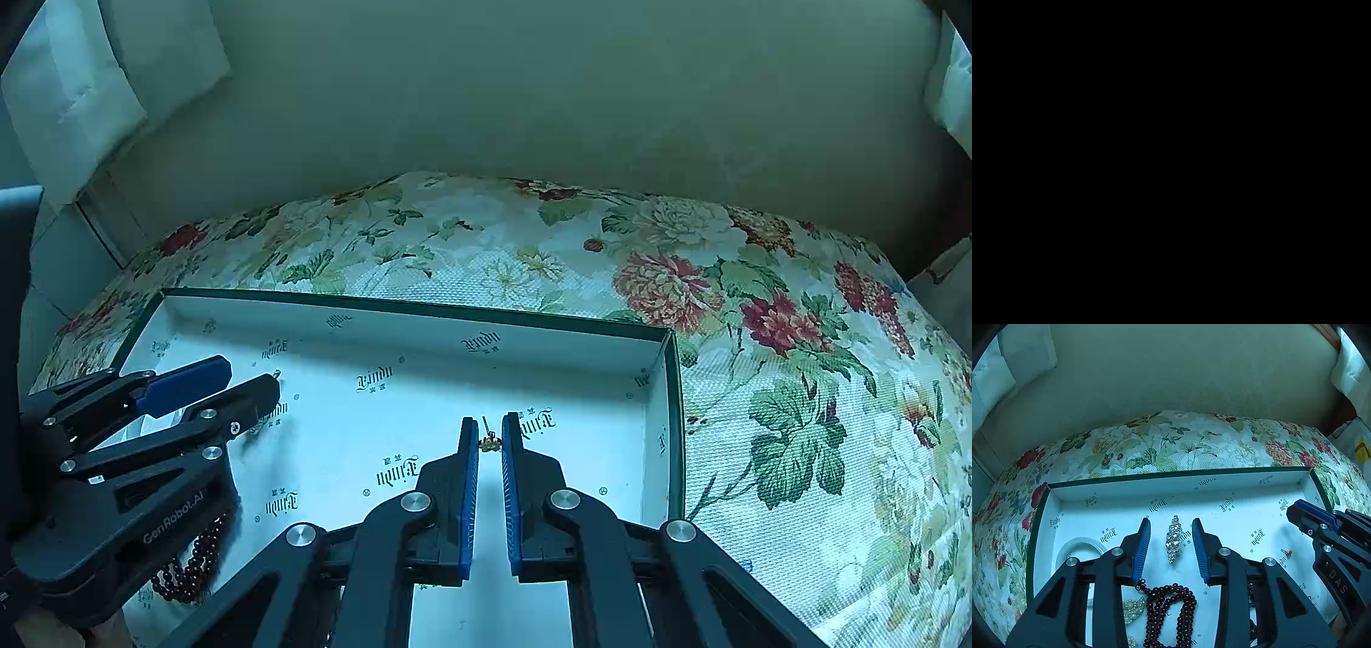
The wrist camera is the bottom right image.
the rhinestone brooch @ (1174,542) span across = 1.4 cm
closer to viewer the rhinestone brooch @ (1174,542) vs the white box @ (1221,483) = The rhinestone brooch
